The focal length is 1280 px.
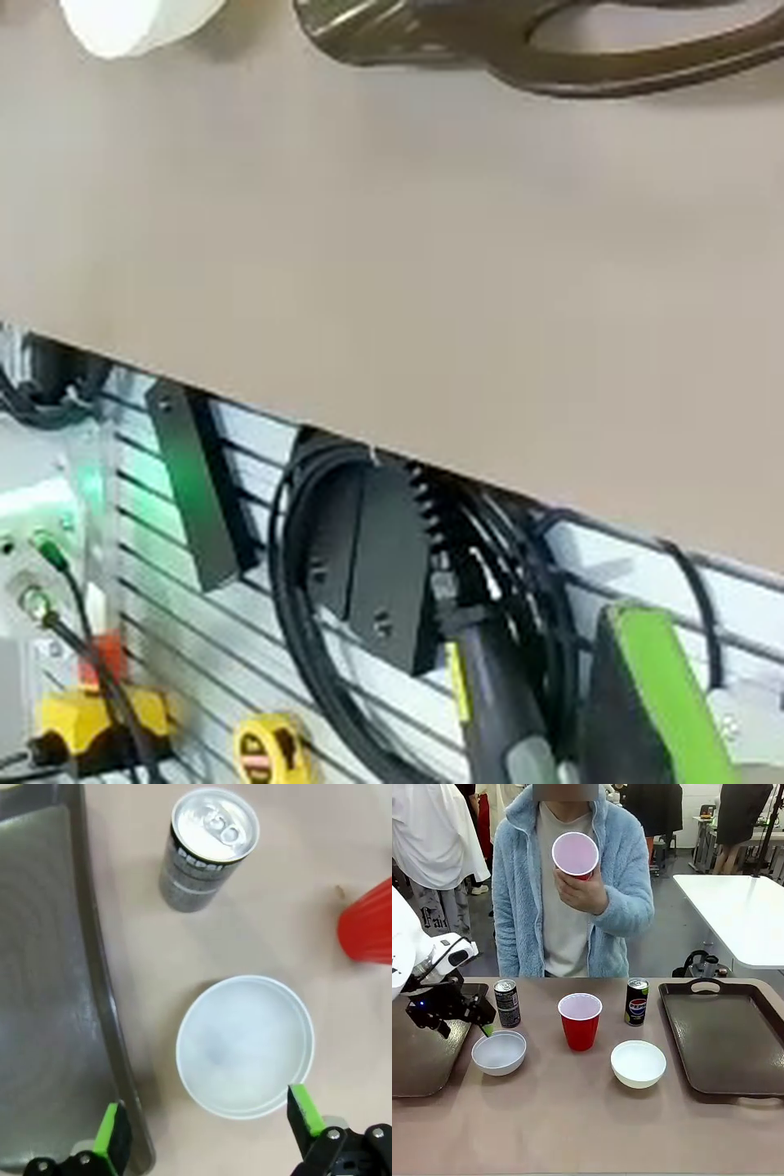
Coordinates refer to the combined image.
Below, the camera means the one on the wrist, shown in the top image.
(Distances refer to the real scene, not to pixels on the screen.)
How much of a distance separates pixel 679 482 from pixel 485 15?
145 millimetres

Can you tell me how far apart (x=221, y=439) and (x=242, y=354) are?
13.06 inches

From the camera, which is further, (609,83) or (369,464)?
(369,464)

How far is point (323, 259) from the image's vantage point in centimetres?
46.9

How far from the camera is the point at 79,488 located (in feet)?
3.28

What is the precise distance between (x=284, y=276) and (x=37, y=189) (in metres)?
0.25

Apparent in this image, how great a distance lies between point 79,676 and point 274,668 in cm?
22.5

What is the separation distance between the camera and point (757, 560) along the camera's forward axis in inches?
12.94

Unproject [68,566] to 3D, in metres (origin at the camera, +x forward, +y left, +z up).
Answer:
(0.994, 0.254, -0.142)

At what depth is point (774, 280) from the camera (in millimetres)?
313

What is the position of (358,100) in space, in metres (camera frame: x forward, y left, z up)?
(0.437, 0.011, 0.101)

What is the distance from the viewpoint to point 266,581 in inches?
31.92

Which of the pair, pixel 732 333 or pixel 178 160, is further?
pixel 178 160

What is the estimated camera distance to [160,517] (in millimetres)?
928

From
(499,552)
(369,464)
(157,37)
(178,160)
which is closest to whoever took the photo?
(157,37)

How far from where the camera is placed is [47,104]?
0.65 meters

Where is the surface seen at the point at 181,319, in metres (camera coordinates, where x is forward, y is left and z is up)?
(0.563, 0.093, 0.032)

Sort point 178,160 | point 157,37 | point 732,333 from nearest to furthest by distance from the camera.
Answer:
1. point 732,333
2. point 157,37
3. point 178,160

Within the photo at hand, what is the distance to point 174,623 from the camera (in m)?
0.93

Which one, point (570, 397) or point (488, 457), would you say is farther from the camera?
point (488, 457)

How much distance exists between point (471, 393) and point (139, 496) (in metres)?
0.59

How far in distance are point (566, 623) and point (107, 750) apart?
46.6 cm

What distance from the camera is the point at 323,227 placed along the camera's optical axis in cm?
46.6
